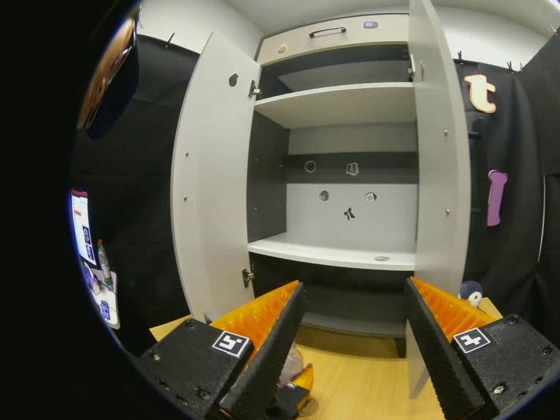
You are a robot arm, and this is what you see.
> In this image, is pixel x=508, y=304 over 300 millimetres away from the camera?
Yes
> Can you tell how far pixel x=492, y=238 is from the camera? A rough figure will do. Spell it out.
Six hundred nineteen millimetres
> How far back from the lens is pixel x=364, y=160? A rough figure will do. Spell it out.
Seven hundred eighteen millimetres
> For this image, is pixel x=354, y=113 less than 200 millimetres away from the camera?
No
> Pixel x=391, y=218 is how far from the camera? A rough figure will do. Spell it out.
Six hundred seventy-nine millimetres
